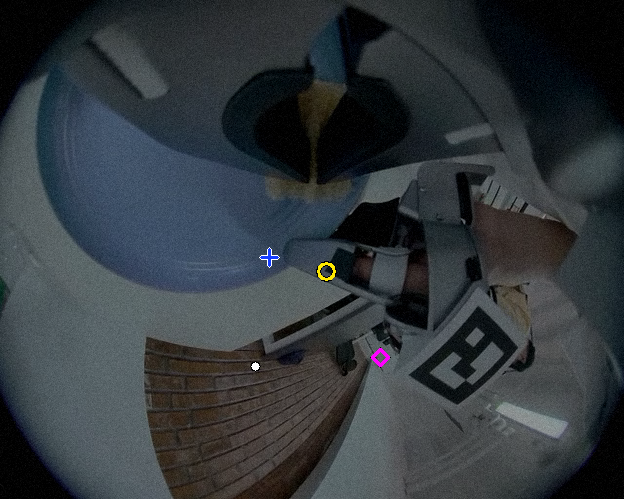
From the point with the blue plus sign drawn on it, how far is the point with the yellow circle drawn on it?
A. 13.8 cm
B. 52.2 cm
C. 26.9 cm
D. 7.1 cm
D. 7.1 cm
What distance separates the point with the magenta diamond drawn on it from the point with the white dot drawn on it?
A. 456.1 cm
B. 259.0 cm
A. 456.1 cm
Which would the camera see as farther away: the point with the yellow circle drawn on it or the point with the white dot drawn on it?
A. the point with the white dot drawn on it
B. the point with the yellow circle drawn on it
A. the point with the white dot drawn on it
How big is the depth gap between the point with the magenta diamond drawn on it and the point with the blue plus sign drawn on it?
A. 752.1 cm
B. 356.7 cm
B. 356.7 cm
